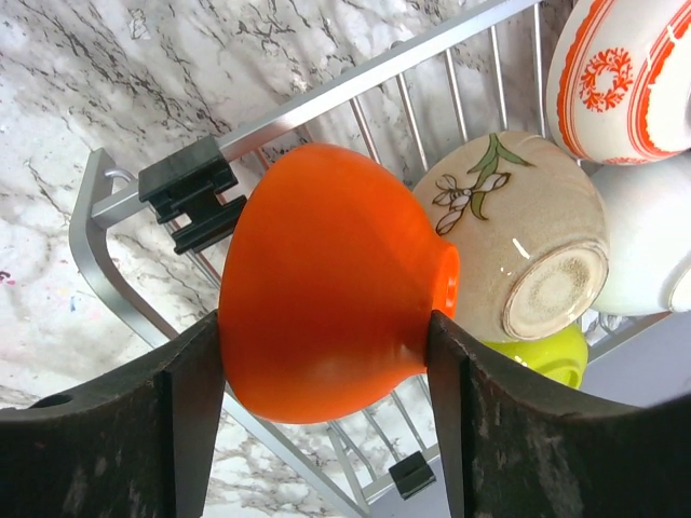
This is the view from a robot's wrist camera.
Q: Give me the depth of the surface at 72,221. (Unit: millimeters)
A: Along the camera's viewing axis, the surface at 72,221 is 141 mm out.
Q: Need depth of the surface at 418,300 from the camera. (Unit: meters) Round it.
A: The distance from the camera to the surface at 418,300 is 0.13 m.
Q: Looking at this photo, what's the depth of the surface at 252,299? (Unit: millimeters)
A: The distance between the lens and the surface at 252,299 is 122 mm.
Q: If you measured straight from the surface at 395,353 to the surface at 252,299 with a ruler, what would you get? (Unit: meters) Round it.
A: The distance separating the surface at 395,353 and the surface at 252,299 is roughly 0.05 m.
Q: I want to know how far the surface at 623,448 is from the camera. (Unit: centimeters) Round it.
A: Seen from the camera, the surface at 623,448 lies at a depth of 4 cm.
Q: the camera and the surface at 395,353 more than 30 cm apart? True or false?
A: false
